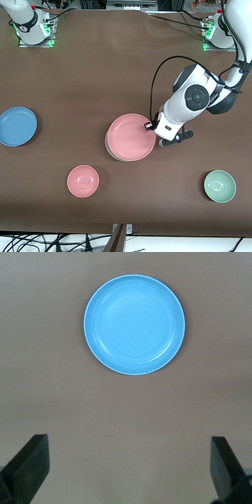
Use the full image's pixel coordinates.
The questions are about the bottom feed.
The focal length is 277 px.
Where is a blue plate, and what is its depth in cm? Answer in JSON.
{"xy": [134, 324], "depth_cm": 56.1}
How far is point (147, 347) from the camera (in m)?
0.569
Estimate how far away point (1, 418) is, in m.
0.611
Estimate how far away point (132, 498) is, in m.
0.644
